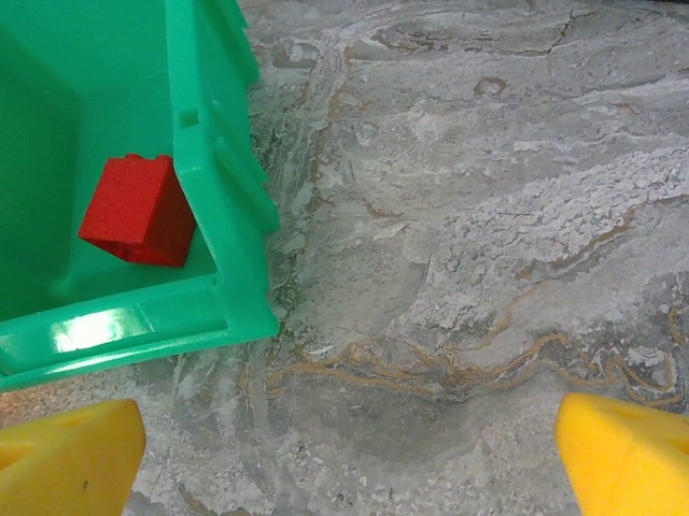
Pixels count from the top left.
Does the right side of the frame lie nearer to the red lego at pixel (140, 217) than the left side does?
1) no
2) yes
1)
After a left-right mirror of this image, would the part of the green rectangular plastic bin at pixel (106, 80) sit in the right or left half?
1) right
2) left
1)
